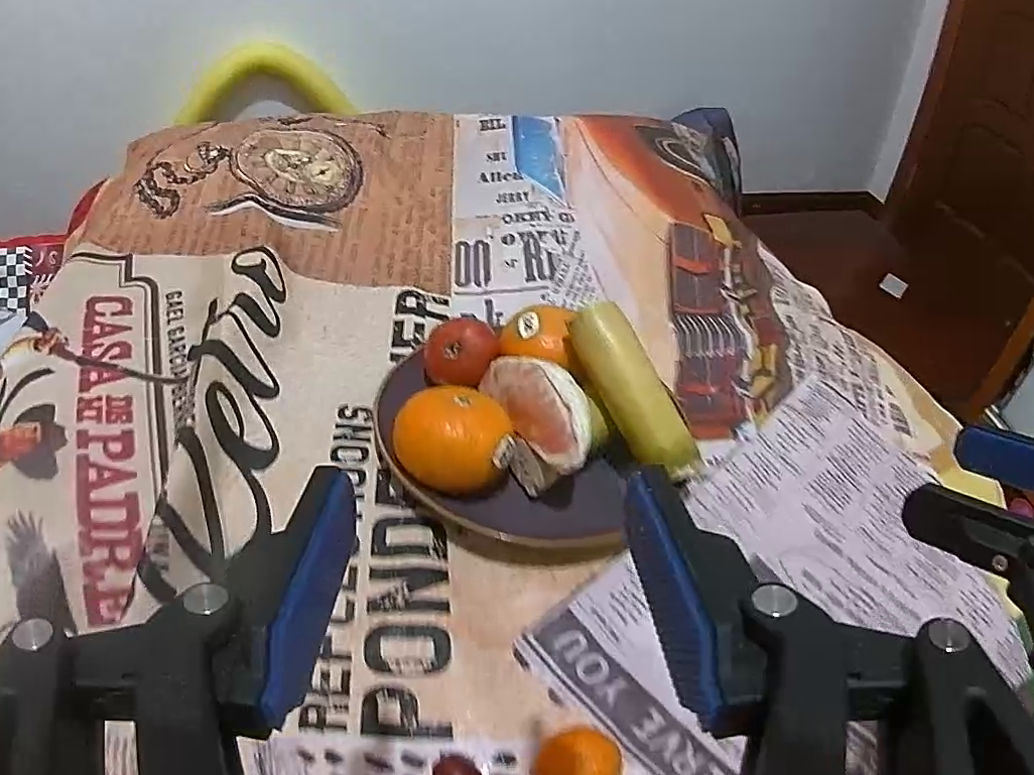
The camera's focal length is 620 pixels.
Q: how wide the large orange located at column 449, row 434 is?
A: 5.7cm.
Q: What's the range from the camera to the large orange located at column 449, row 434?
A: 30.5cm.
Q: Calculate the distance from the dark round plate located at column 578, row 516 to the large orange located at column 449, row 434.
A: 8.6cm.
